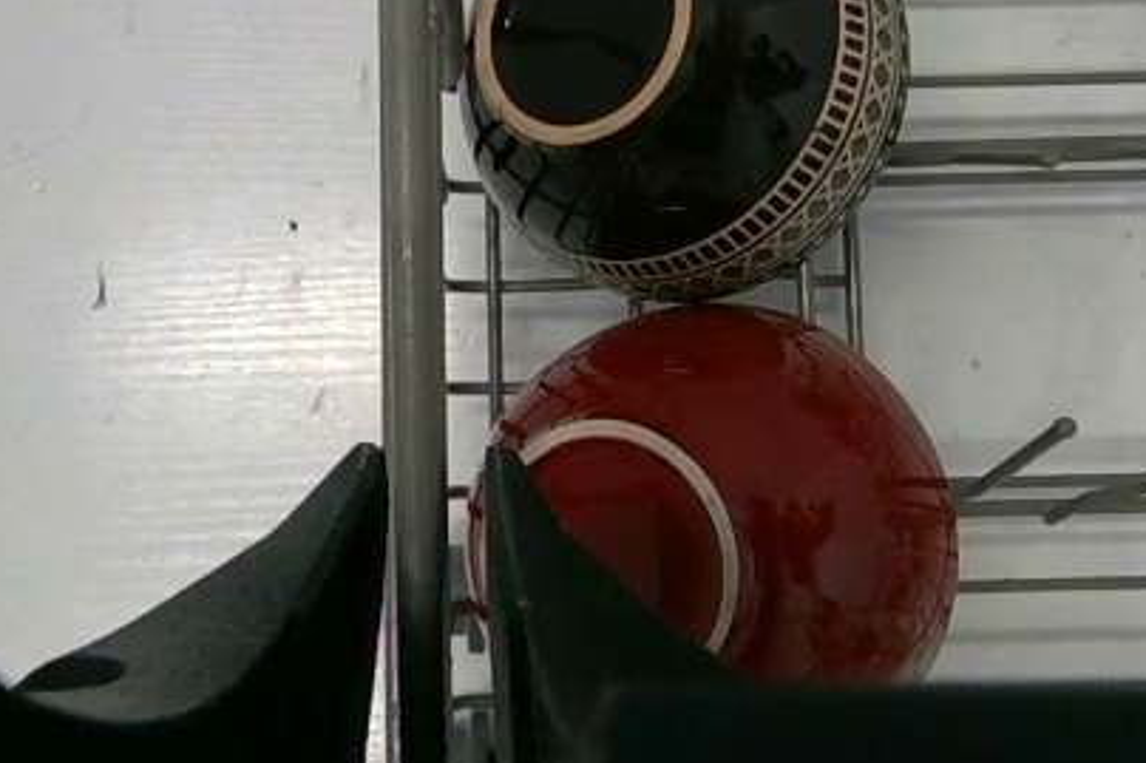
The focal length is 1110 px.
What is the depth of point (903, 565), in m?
0.233
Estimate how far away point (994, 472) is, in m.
0.334
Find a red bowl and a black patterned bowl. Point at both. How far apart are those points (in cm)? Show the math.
Red bowl: at (724, 455), depth ≈ 22.7 cm
Black patterned bowl: at (687, 72), depth ≈ 23.1 cm
Gap in the image plane ≈ 8.0 cm
Depth gap = 23.1 − 22.7 = 0.4 cm
Total distance = √(gap in the image plane² + depth gap²) = √(8.0² + 0.4²) = 8.0 cm
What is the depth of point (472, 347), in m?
0.342
